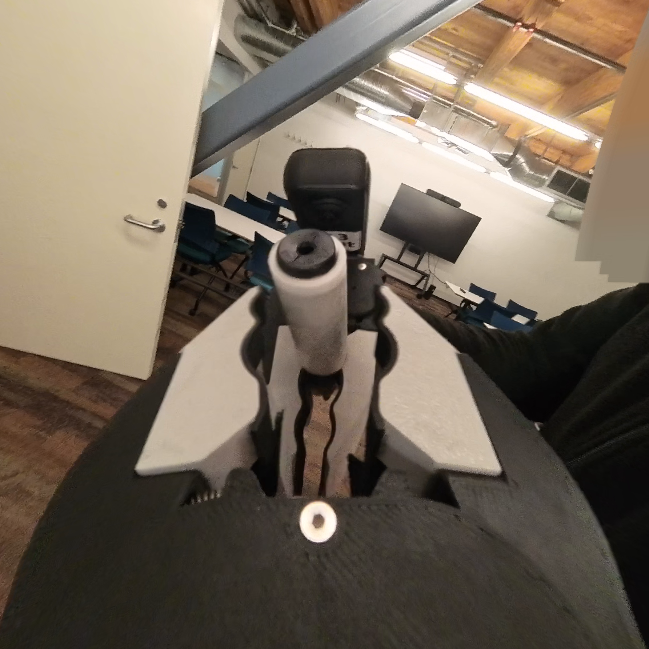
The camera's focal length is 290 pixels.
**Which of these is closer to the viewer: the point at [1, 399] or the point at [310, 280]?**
The point at [310, 280]

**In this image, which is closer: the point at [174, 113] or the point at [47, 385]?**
The point at [174, 113]

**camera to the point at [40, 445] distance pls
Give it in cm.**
Approximately 118.0 cm

